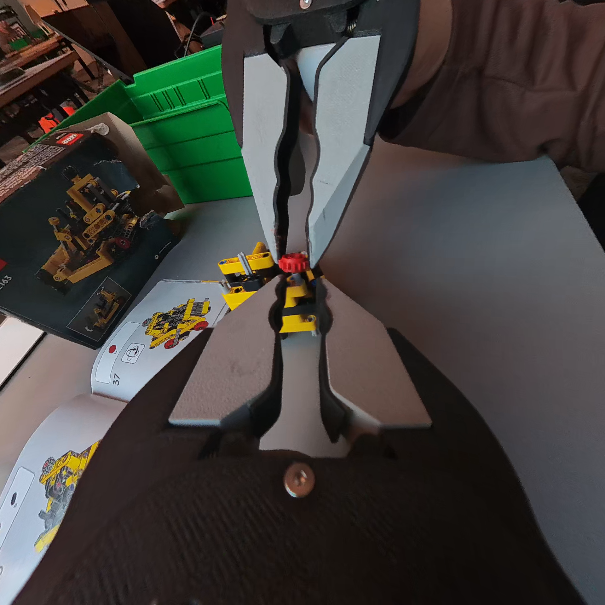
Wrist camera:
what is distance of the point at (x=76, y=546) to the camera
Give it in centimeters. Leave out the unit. 4
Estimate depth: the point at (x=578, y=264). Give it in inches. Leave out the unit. 7
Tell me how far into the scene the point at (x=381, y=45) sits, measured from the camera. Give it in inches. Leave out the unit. 4
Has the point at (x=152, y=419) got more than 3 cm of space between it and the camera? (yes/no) Yes.
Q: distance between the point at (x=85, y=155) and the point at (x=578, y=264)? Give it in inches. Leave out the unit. 14
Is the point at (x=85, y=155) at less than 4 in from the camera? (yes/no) No.
